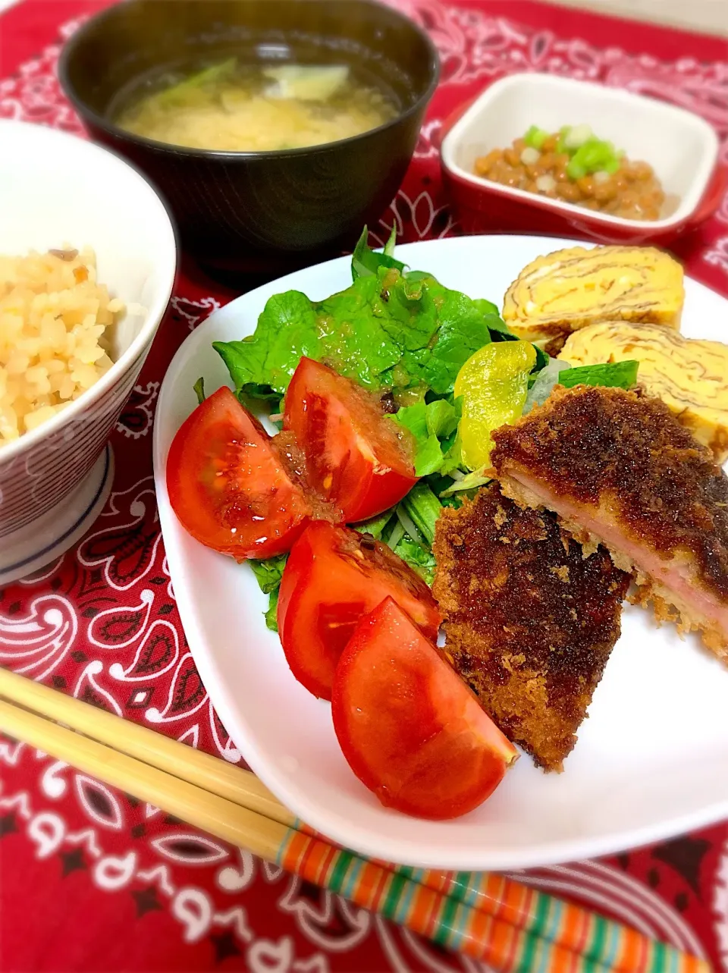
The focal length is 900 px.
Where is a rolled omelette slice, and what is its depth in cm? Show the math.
Location: (593, 291)
Edges: (503, 302), (680, 279)
Span in pixels = √((680 − 503)² + (302 − 279)²) = 178 px
Actual span ≈ 5.3 cm
Depth = focal length × actual span ÷ span in pixels = 900 × 5.3 ÷ 178 = 26.8 cm
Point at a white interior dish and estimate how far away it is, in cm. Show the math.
Location: (608, 120)
Edges: (459, 119), (717, 158)
Span in pixels = √((717 − 459)² + (158 − 119)²) = 261 px
Actual span ≈ 9.5 cm
Depth = focal length × actual span ÷ span in pixels = 900 × 9.5 ÷ 261 = 32.8 cm
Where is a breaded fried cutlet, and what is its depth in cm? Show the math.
Location: (525, 617)
Edges: (487, 487), (560, 769)
Span in pixels = √((560 − 487)² + (769 − 487)²) = 291 px
Actual span ≈ 6.9 cm
Depth = focal length × actual span ÷ span in pixels = 900 × 6.9 ÷ 291 = 21.3 cm
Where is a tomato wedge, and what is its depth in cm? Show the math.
Location: (414, 721)
Edges: (357, 626), (468, 811)
Span in pixels = √((468 − 357)² + (811 − 626)²) = 216 px
Actual span ≈ 4.6 cm
Depth = focal length × actual span ÷ span in pixels = 900 × 4.6 ÷ 216 = 19.2 cm
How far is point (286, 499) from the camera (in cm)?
21.8
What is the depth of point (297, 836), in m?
0.19
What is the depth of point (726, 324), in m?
0.26
